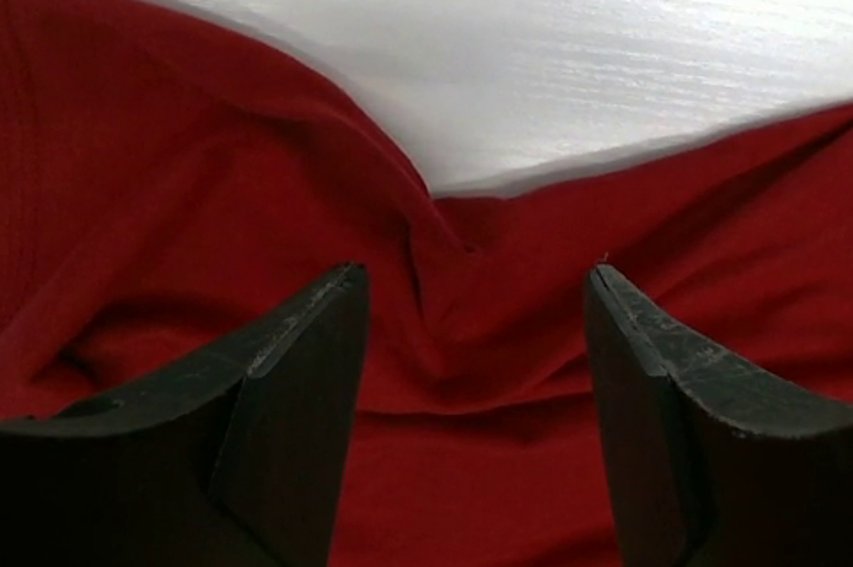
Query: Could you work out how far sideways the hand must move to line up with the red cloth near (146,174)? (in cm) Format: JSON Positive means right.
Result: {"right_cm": -9.3}
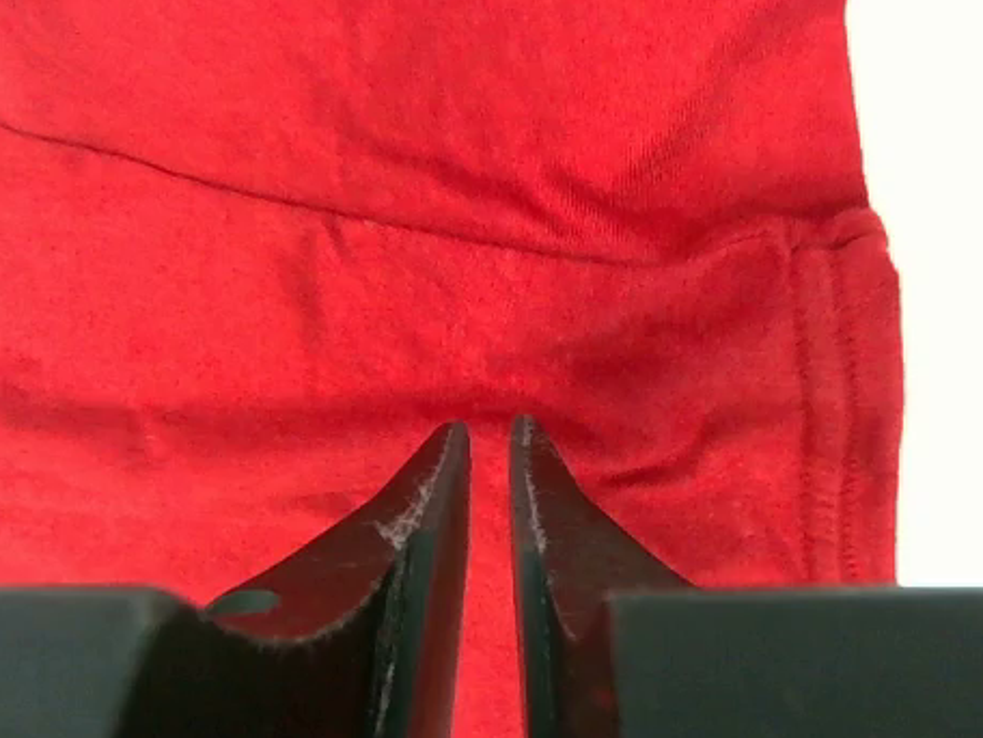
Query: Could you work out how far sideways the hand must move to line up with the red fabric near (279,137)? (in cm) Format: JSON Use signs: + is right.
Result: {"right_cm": -4.5}
